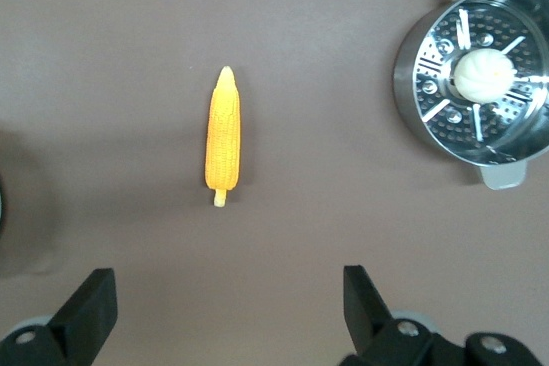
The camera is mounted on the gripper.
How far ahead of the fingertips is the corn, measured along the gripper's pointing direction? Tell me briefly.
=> About 15.5 inches along the axis.
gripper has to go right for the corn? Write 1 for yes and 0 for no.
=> 0
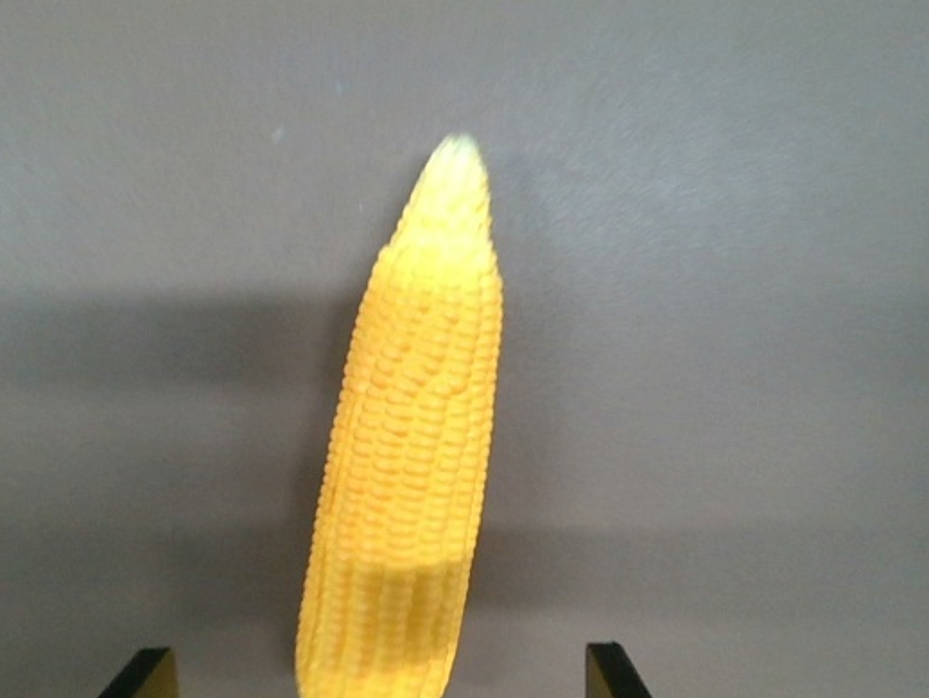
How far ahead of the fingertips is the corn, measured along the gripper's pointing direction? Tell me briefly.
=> About 1.0 inches along the axis.
